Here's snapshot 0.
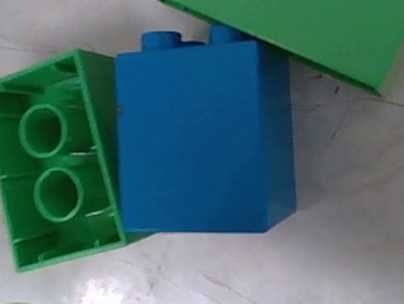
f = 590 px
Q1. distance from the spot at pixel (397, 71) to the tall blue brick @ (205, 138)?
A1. 5.1 centimetres

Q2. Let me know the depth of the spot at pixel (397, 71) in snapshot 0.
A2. 13.7 centimetres

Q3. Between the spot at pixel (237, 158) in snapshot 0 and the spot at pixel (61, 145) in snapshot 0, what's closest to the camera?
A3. the spot at pixel (237, 158) in snapshot 0

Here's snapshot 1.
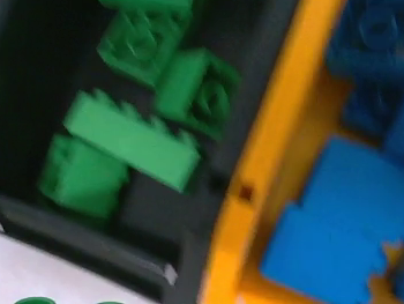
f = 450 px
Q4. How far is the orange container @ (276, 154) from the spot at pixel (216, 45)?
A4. 10.9 centimetres

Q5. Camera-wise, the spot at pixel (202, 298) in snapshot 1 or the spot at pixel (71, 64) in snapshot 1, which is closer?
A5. the spot at pixel (202, 298) in snapshot 1

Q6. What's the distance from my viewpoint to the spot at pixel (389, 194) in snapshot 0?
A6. 13.8 centimetres

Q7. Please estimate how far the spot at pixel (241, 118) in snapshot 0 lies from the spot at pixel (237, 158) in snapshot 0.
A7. 0.8 centimetres

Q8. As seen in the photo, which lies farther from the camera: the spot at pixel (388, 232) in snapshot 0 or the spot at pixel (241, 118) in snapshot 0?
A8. the spot at pixel (388, 232) in snapshot 0

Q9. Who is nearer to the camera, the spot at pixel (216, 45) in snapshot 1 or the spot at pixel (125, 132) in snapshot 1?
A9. the spot at pixel (125, 132) in snapshot 1

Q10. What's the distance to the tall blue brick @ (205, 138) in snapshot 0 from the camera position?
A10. 12.0 centimetres

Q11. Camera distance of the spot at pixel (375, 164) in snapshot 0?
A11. 13.9 centimetres

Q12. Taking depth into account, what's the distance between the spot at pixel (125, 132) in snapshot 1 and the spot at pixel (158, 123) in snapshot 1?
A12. 1.6 centimetres

